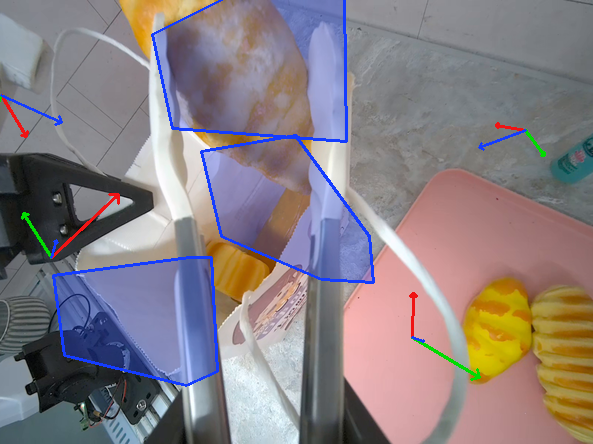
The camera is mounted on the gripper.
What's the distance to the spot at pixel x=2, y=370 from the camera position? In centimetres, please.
25.0

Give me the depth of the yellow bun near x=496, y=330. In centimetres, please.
30.9

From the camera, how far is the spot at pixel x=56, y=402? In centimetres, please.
28.5

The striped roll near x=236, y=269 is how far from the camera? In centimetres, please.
27.0

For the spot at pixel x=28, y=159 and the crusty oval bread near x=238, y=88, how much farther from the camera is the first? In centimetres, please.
3.0

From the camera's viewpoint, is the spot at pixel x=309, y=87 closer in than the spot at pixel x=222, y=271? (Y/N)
Y.

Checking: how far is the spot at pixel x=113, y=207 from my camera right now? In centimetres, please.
18.8

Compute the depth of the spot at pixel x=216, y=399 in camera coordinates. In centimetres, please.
5.8

